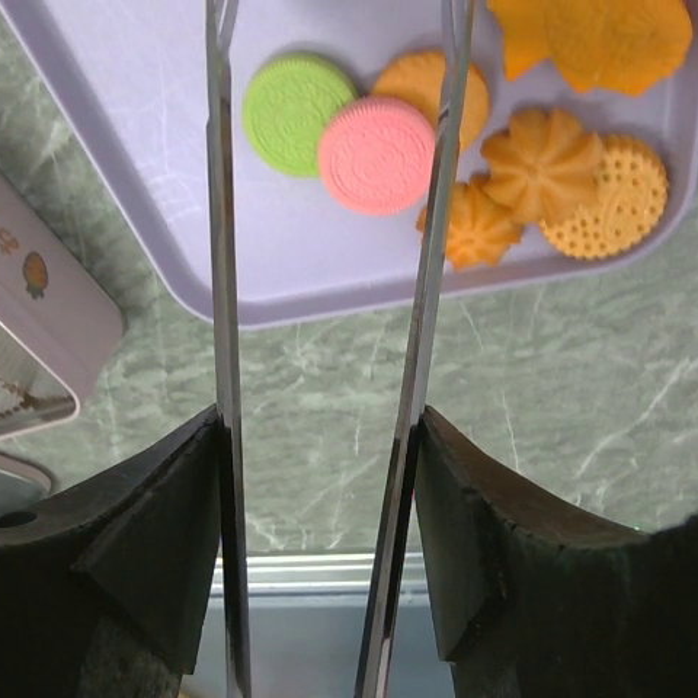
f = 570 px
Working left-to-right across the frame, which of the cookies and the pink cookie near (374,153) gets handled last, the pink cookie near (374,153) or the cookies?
the cookies
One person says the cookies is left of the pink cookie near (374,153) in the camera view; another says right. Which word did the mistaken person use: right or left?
left
